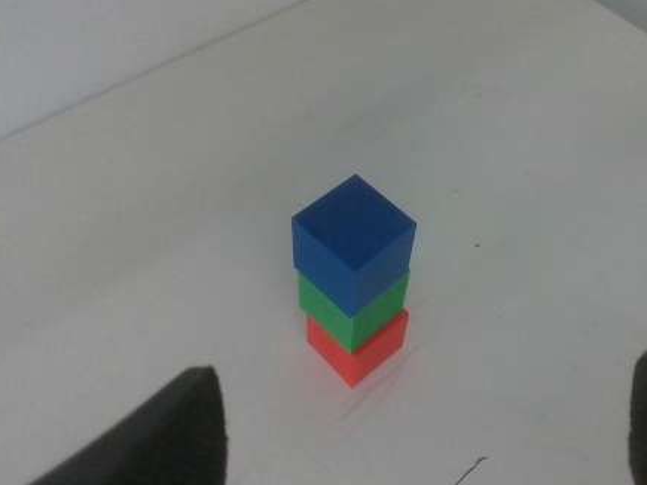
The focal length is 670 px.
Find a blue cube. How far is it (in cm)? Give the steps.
Location: (353, 231)
Opposite edges: (312, 202), (391, 281)
Size in pixels = √((391 − 312)² + (281 − 202)²) = 112 px
Actual size ≈ 6.7 cm
Depth = focal length × actual size ÷ size in pixels = 670 × 6.7 ÷ 112 = 40.1 cm
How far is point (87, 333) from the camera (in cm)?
50.7
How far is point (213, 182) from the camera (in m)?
0.612
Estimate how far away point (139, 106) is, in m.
0.647
